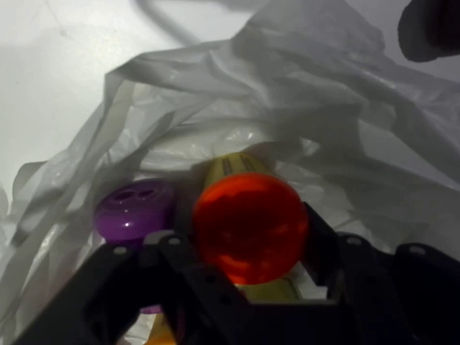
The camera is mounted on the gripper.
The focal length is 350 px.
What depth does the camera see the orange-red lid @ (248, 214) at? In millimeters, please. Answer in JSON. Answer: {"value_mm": 144}
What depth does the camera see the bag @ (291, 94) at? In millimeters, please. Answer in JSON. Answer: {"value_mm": 122}
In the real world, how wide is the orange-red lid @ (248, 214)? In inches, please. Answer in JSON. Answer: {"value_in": 1.8}
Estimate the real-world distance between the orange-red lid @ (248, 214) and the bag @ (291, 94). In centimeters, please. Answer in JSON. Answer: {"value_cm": 5.1}
